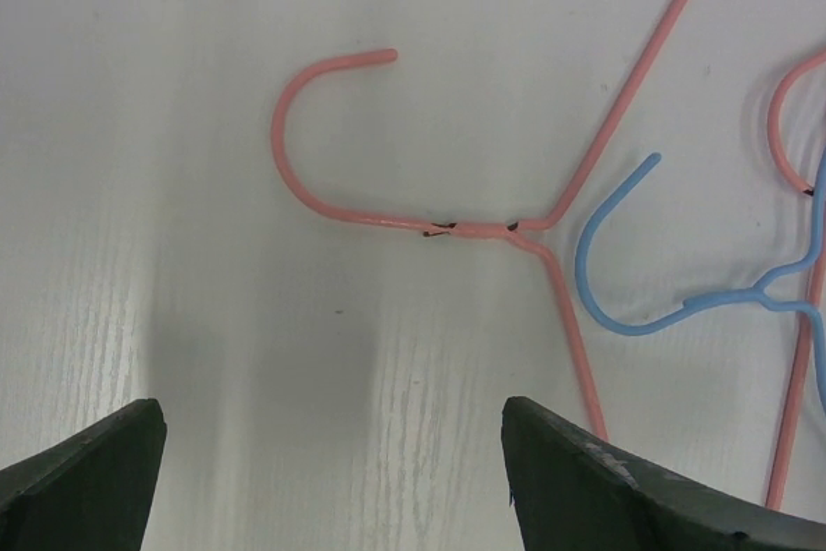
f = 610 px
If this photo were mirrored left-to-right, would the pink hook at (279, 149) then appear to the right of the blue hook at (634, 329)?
yes
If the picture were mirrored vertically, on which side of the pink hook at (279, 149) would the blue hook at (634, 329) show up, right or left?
right
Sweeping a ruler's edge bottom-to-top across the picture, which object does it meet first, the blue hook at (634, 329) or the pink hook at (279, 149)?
the blue hook
